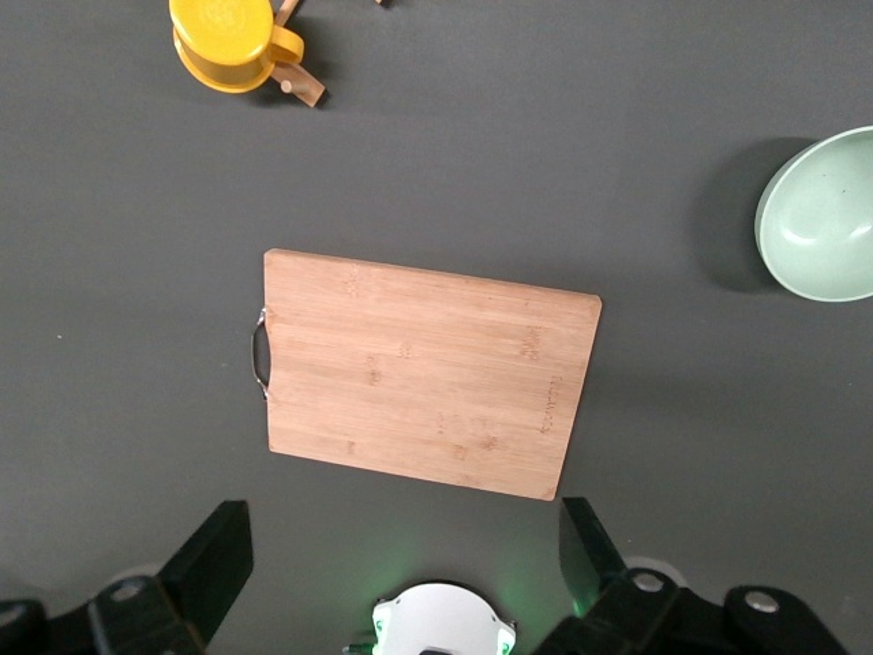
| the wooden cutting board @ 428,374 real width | 32.9 centimetres |
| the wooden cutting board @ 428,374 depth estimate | 54.8 centimetres |
